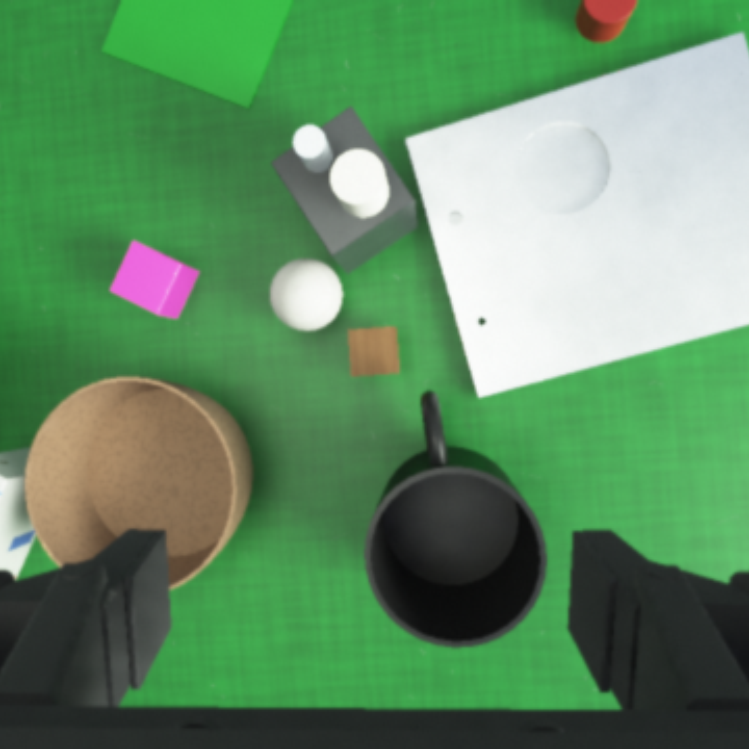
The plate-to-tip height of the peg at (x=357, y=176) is 3.0 cm.
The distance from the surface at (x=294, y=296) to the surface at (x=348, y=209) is 6.6 cm.
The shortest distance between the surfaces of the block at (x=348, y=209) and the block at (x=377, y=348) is 3.6 cm.
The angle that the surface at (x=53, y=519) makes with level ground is 87°.
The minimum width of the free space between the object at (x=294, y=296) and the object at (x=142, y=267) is 5.4 cm.
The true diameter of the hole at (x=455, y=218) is 0.9 cm.
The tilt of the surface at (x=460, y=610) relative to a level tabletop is 90°.
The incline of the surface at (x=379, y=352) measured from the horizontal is 0°.
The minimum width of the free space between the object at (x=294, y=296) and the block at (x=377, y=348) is 1.2 cm.
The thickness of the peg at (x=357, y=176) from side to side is 2.6 cm.
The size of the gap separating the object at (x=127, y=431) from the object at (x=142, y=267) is 3.8 cm.
